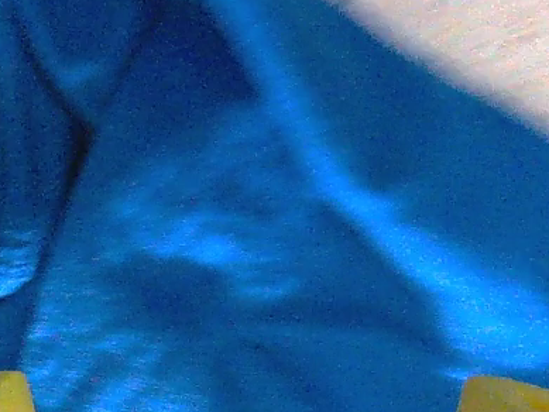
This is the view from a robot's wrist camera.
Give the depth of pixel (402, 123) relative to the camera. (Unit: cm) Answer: 16.7
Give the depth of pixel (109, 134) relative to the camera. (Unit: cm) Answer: 14.8
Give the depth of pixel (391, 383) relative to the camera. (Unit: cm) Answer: 19.2
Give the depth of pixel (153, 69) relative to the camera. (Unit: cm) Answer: 14.8
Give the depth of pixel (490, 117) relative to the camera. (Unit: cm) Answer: 17.5
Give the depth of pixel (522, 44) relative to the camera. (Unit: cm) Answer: 17.2
